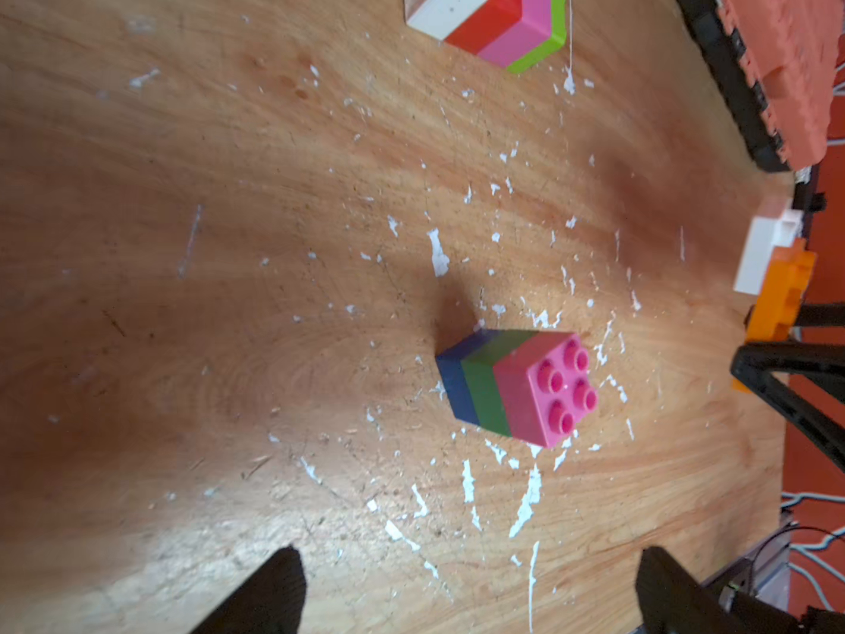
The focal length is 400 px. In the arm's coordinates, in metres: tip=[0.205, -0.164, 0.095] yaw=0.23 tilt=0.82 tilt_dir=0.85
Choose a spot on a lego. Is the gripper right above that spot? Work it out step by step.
Lego: pixel (547, 392)
Where the gripper would land: (335, 474)
Error right in the image: about 0.050 m
Error up in the image: about 0.031 m
Image right, in the arm's axes = (cos(yaw), sin(yaw)) = (cos(0.23), sin(0.23)) = (0.974, 0.228)
Image up, in the arm's axes = (-sin(yaw), cos(yaw)) = (-0.228, 0.974)
Move = error right * image right + error up * image up = 0.050 * (0.974, 0.228) + 0.031 * (-0.228, 0.974) = (0.042, 0.042) m
New position = tip + move = (0.205, -0.164) + (0.042, 0.042) = (0.247, -0.122) m
Distance to move = sqrt(0.042^2 + 0.042^2) = 0.059 m
Lined up (within 0.02 m)? 0.059 >= 0.02, so no
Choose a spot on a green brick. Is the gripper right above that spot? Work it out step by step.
Green brick: pixel (480, 362)
Where the gripper would land: (335, 474)
Error right in the image: about 0.046 m
Error up in the image: about 0.040 m
Image right, in the arm's axes = (cos(yaw), sin(yaw)) = (cos(0.23), sin(0.23)) = (0.974, 0.228)
Image up, in the arm's axes = (-sin(yaw), cos(yaw)) = (-0.228, 0.974)
Move = error right * image right + error up * image up = 0.046 * (0.974, 0.228) + 0.040 * (-0.228, 0.974) = (0.036, 0.049) m
New position = tip + move = (0.205, -0.164) + (0.036, 0.049) = (0.241, -0.115) m
Distance to move = sqrt(0.036^2 + 0.049^2) = 0.061 m
Lined up (within 0.02 m)? 0.061 >= 0.02, so no
